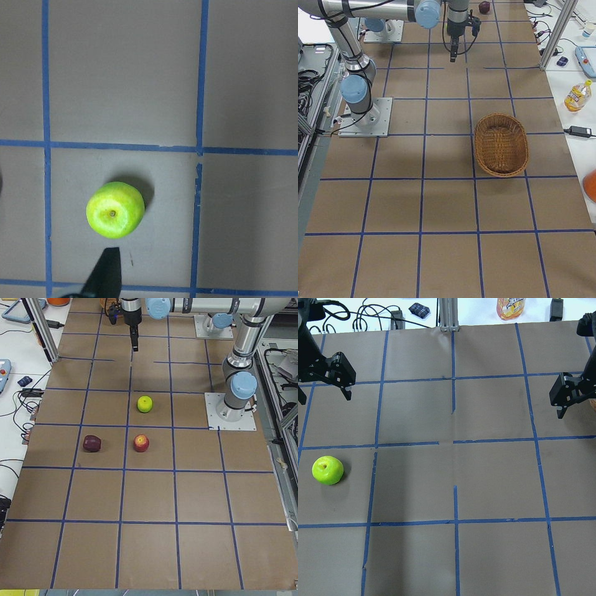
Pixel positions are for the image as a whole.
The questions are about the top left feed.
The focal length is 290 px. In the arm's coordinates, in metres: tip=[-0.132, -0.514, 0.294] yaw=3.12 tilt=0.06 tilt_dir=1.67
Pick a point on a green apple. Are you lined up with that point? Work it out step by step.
Green apple: at (115, 210)
Spot straight below the gripper: (193, 150)
Gap right in the image: about -0.111 m
Gap up in the image: about -0.069 m
Image right, in the arm's axes = (cos(yaw), sin(yaw)) = (cos(3.12), sin(3.12)) = (-1.000, 0.022)
Image up, in the arm's axes = (-sin(yaw), cos(yaw)) = (-0.022, -1.000)
Move = gap right * image right + gap up * image up = -0.111 * (-1.000, 0.022) + (-0.069) * (-0.022, -1.000) = (0.113, 0.067) m
Target = tip + move = (-0.132, -0.514) + (0.113, 0.067) = (-0.019, -0.447) m
Length of the move = sqrt(0.113^2 + 0.067^2) = 0.131 m
Lined up (within 0.02 m)? 0.131 >= 0.02, so no
